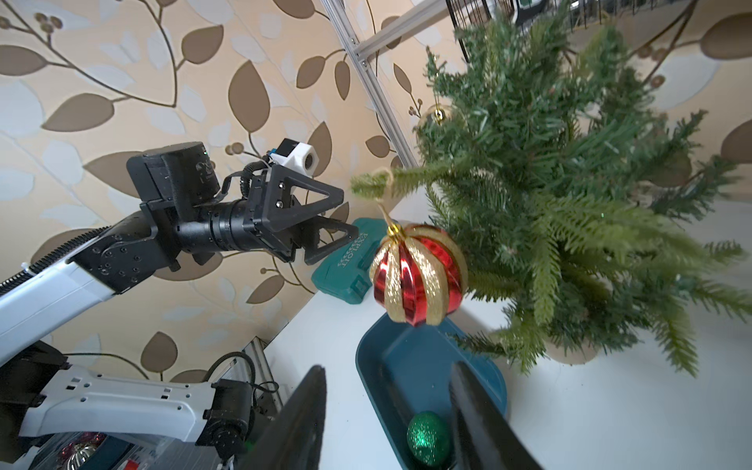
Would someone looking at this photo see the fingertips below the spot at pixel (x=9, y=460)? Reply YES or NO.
NO.

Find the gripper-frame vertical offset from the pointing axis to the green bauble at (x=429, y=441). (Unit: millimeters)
Shift 300 millimeters down.

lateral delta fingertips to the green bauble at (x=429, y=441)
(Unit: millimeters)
Estimate: 64 millimeters right.

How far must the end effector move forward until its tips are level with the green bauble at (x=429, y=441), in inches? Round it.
Something like 5 inches.

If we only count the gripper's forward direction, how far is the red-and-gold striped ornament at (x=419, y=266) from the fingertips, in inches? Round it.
4 inches or so.

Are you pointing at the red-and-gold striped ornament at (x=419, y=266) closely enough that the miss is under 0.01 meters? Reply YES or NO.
NO

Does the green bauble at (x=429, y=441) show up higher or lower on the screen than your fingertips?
In the image, the green bauble at (x=429, y=441) appears lower than the fingertips.

